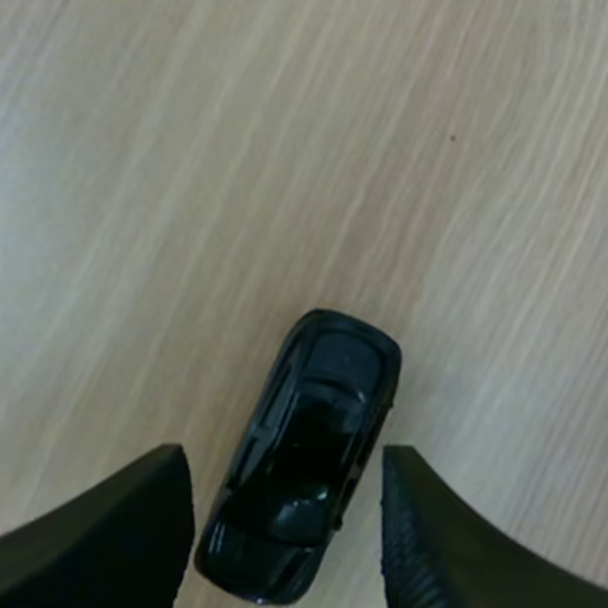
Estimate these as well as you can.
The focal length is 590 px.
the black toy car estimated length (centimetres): 6.6
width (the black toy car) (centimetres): 2.6
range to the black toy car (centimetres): 12.6
